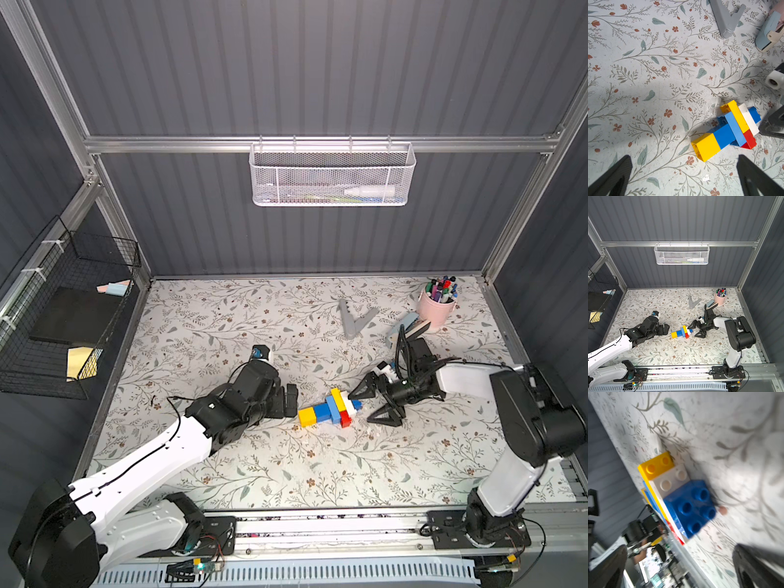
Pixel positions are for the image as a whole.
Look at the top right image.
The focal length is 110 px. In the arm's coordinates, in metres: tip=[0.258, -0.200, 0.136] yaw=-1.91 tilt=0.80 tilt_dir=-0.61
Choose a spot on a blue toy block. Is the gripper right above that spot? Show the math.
Blue toy block: at (727, 130)
Where the gripper would land: (666, 146)
Gap right in the picture ≈ 0.109 m
Gap up in the picture ≈ 0.026 m
Picture right, in the arm's axes = (cos(yaw), sin(yaw)) = (cos(-1.91), sin(-1.91)) = (-0.333, -0.943)
Picture up, in the arm's axes = (-sin(yaw), cos(yaw)) = (0.943, -0.333)
Move = gap right × picture right + gap up × picture up = 0.109 × (-0.333, -0.943) + 0.026 × (0.943, -0.333) = (-0.012, -0.111) m
New position = tip + move = (0.258, -0.200) + (-0.012, -0.111) = (0.246, -0.311) m
Length of the move = √((-0.012)² + (-0.111)²) = 0.112 m
Lined up (within 0.02 m)? 0.112 ≥ 0.02, so no
